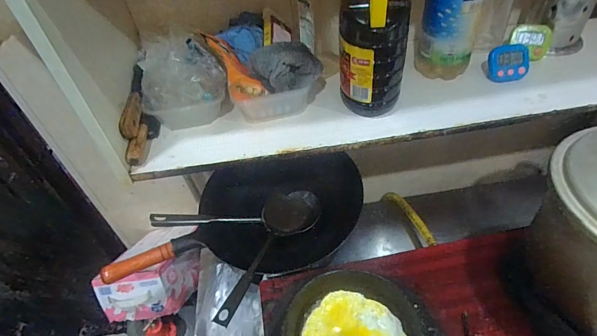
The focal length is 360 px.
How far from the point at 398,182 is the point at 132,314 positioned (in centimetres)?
78.8

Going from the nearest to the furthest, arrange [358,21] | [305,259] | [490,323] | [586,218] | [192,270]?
[586,218]
[358,21]
[490,323]
[305,259]
[192,270]

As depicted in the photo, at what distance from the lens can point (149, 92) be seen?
594mm

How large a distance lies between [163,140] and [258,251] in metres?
0.32

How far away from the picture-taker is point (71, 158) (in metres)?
0.87

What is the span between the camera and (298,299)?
0.56 m

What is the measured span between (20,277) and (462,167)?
166.3 cm

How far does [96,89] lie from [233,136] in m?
0.21

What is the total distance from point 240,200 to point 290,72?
0.36m

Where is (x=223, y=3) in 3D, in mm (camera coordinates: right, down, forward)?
(-142, -310, 682)

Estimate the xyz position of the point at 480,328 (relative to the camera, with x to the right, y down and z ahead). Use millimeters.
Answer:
(294, 259, 583)

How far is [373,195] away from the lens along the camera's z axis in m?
1.07

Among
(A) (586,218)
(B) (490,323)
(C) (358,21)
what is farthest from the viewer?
(B) (490,323)

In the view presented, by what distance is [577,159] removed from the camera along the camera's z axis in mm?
479

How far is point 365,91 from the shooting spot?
0.57 m

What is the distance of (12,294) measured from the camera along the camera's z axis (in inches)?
58.18

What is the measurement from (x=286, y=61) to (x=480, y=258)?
51.7cm

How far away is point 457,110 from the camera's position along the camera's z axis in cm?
60.3

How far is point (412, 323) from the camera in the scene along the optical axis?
53.4cm

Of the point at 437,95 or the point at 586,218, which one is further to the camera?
the point at 437,95

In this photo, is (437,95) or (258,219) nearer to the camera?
(437,95)

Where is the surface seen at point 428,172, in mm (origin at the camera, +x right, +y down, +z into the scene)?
(390, 14, 1082)

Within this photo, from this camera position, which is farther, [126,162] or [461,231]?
[461,231]
